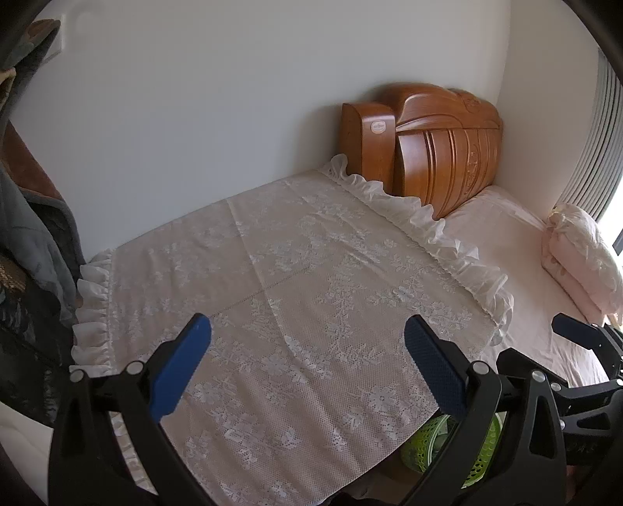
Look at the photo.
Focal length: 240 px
### Does the spot at <347, 53> appear closer to the camera than the spot at <486, 255> in this picture?
yes

### Looking at this photo, what's the depth of the spot at <211, 106>? Tell me briefly.
The spot at <211, 106> is at a depth of 39.9 centimetres.

### Does the gap between the lens and the spot at <398, 329> exceed 55 centimetres?
no

